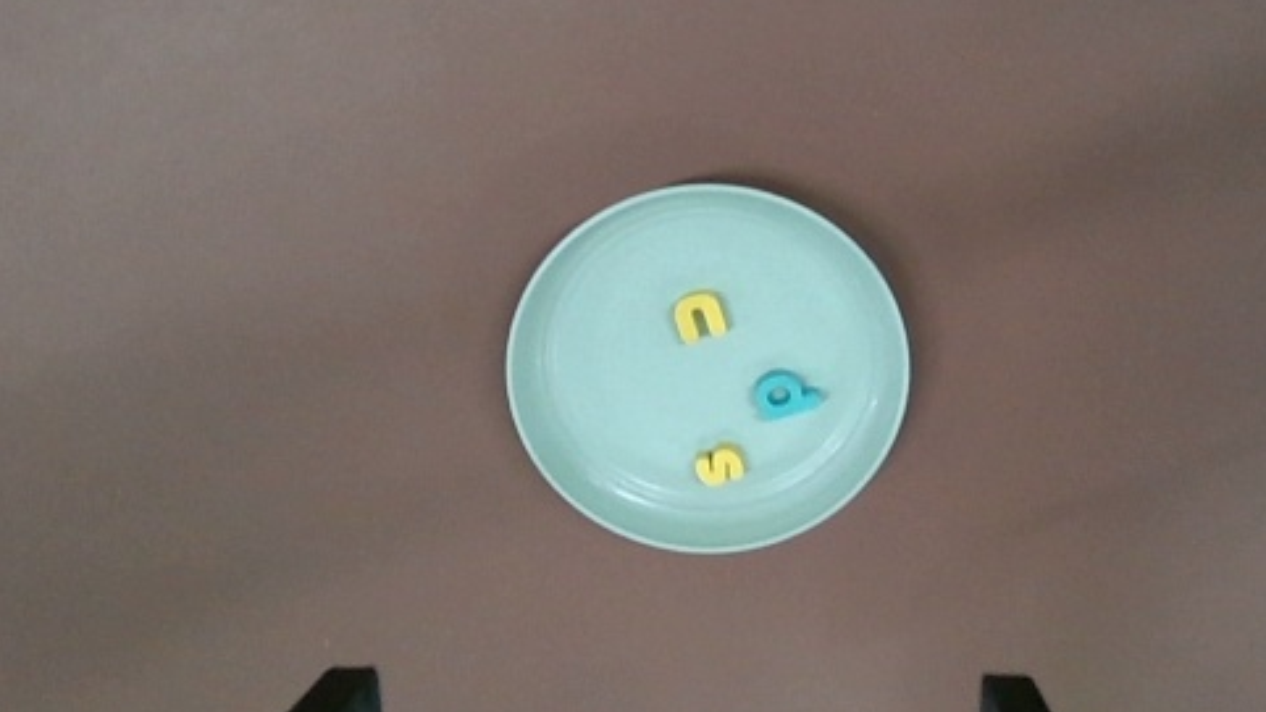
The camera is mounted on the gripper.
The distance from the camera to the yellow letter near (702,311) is 50.8 centimetres.
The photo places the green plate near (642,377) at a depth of 52.2 centimetres.
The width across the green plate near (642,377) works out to 19.6 centimetres.
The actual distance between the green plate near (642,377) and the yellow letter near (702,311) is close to 4.8 centimetres.
